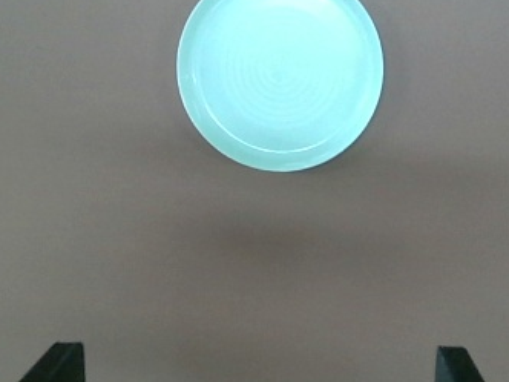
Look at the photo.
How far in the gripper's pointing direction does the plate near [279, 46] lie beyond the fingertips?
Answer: ~388 millimetres
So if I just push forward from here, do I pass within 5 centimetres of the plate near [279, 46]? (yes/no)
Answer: no
